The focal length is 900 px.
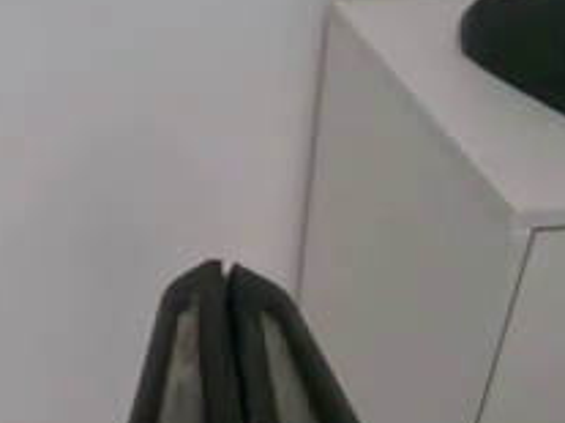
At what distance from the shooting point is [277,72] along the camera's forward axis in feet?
1.792

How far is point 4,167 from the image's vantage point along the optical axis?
52.4 centimetres

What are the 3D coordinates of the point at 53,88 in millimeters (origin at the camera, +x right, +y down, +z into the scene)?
(-133, -71, 512)

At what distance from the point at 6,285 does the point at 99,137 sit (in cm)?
11.8

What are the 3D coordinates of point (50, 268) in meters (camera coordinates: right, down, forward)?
(-0.152, 0.036, 0.566)

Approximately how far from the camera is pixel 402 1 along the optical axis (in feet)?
1.718

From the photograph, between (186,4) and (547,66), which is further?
(186,4)

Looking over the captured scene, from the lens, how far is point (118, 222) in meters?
0.564

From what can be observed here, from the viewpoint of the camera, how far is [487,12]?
17.69 inches

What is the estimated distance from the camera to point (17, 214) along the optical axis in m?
0.541

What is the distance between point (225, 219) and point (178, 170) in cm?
4.8

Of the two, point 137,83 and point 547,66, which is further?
point 137,83

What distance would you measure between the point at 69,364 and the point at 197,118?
0.648 feet

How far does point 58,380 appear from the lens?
1.998 feet

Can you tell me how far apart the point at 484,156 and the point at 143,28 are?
0.761 ft

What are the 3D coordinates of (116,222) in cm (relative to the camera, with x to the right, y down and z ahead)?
(-10.8, 0.6, 56.3)

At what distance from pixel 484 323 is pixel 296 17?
24.5 cm

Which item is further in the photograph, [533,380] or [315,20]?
[315,20]

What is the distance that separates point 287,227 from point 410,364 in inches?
7.15

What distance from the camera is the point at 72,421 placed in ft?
2.066

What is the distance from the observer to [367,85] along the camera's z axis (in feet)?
1.547
